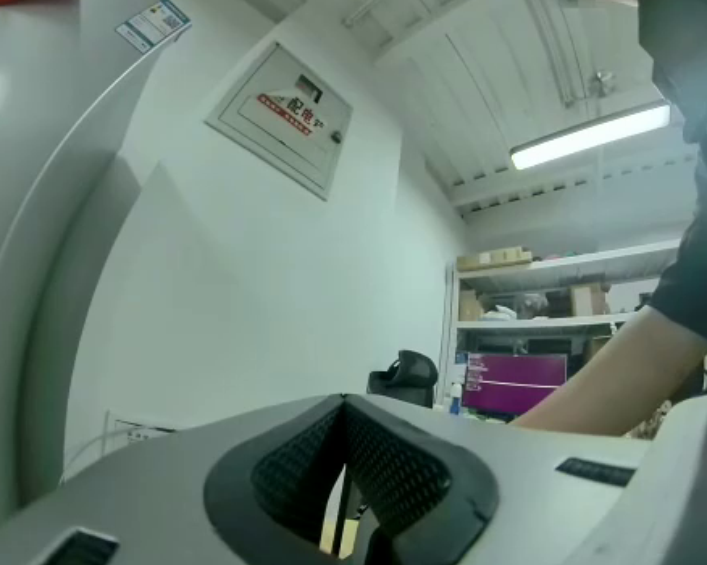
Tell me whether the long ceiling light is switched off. No, it's on.
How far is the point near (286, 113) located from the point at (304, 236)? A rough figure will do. Roughly 46 centimeters
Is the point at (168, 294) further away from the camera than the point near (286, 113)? No
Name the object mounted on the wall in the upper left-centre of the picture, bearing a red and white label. It is an electrical distribution box with a closed metal door.
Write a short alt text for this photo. A wide-angle view of a white-walled workspace with shelves, a monitor and a person's arm reaching in from the right.
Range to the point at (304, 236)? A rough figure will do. Roughly 78 centimeters
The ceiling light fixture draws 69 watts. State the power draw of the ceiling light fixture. The ceiling light fixture draws 69 watts.
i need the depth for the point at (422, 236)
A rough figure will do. Roughly 182 centimeters
